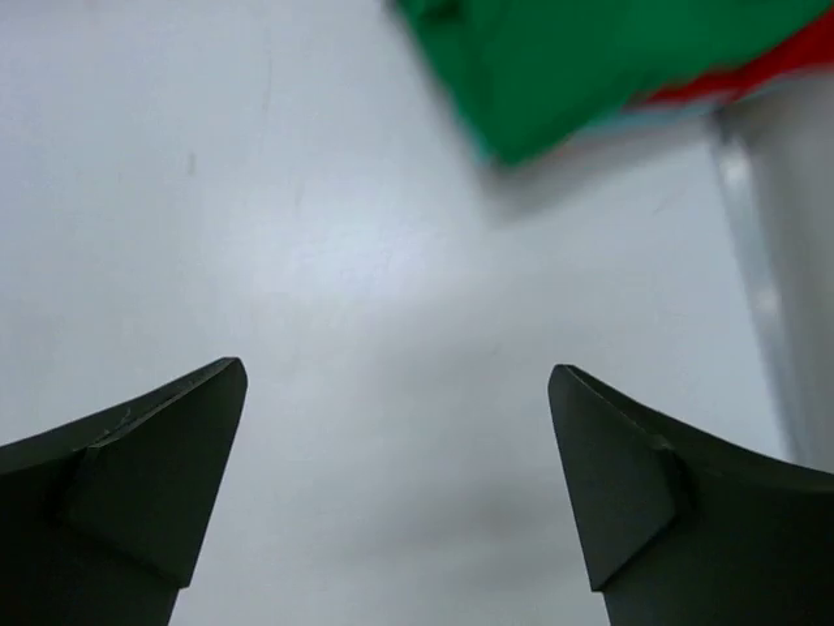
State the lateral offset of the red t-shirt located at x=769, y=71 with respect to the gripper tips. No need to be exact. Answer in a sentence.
The off-center distance of the red t-shirt located at x=769, y=71 from the gripper centerline is 23 cm to the right.

